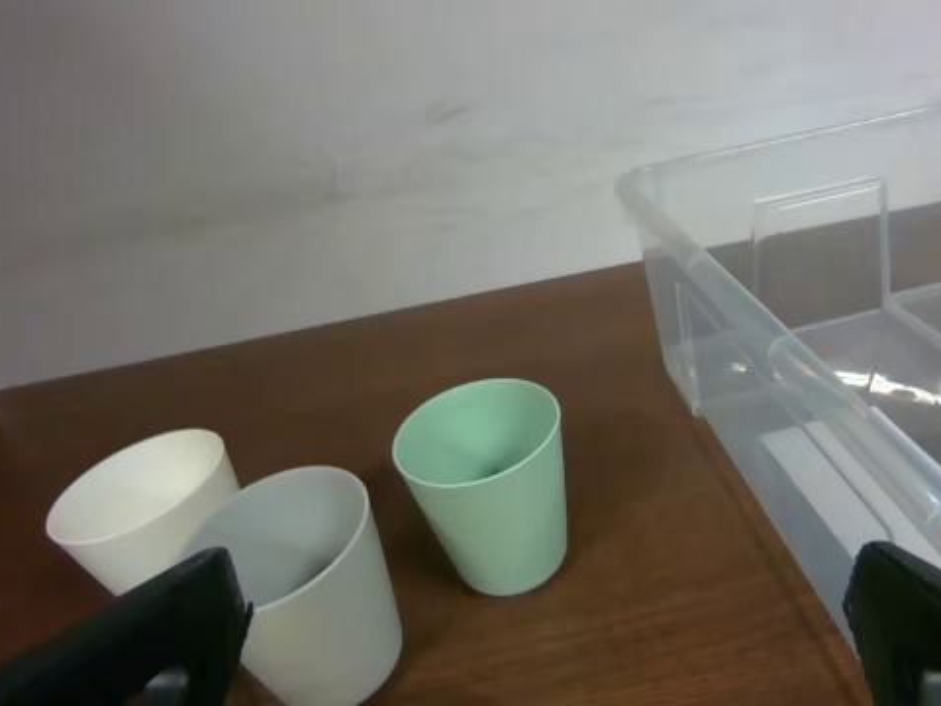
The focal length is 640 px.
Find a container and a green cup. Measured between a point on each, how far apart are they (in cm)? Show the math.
Container: at (914, 257), depth ~ 45.1 cm
Green cup: at (479, 453), depth ~ 33.8 cm
Offset across the image ~ 32.1 cm
Depth offset = 45.1 - 33.8 = 11.3 cm
Total distance = sqrt(offset across the image**2 + depth offset**2) = sqrt(32.1**2 + 11.3**2) = 34.0 cm
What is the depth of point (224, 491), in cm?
30.2
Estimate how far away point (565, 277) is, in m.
0.633
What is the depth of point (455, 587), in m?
0.321
